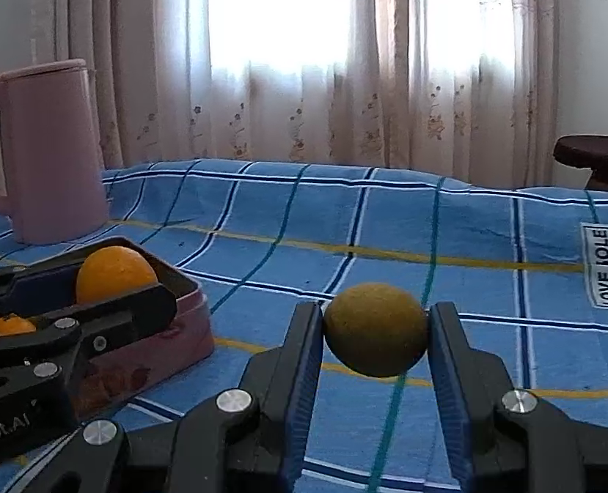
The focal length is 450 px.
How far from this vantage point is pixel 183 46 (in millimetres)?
1100

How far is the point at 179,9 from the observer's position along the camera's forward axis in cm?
105.6

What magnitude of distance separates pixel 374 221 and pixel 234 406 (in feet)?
1.18

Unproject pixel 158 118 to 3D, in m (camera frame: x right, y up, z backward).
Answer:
(-0.392, 0.325, -1.111)

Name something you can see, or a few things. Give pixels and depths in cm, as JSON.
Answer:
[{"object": "pink kettle", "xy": [33, 153], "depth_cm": 46.2}, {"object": "round brown-green fruit", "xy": [375, 329], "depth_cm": 11.1}, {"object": "tin", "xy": [191, 318], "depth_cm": 28.2}]

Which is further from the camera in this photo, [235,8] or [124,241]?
[235,8]

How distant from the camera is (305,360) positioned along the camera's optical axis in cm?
9.6

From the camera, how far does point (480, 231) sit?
0.38 m

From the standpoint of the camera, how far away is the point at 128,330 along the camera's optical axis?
0.14 m

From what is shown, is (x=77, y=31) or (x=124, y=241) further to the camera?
(x=77, y=31)

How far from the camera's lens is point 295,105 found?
1.34 metres

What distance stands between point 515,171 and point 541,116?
0.37 metres

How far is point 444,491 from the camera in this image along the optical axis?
179 millimetres

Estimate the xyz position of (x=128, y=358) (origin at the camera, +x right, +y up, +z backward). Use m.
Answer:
(-0.106, -0.068, -0.251)

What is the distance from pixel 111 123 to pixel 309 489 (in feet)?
3.54

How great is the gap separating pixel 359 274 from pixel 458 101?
5.297 feet

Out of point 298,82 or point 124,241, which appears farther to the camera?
point 298,82

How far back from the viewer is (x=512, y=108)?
1914mm
